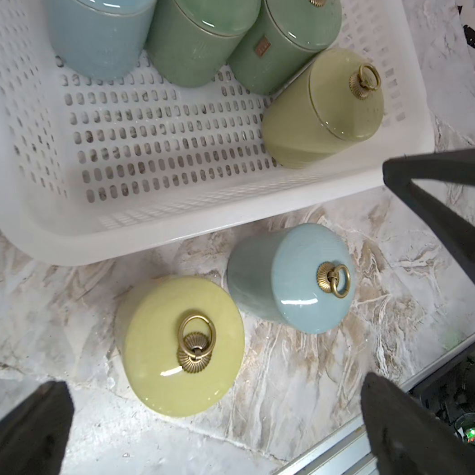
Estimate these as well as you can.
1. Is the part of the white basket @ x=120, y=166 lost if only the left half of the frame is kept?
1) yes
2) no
2)
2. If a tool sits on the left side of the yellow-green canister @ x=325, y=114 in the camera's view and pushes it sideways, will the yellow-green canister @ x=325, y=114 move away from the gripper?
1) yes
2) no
1)
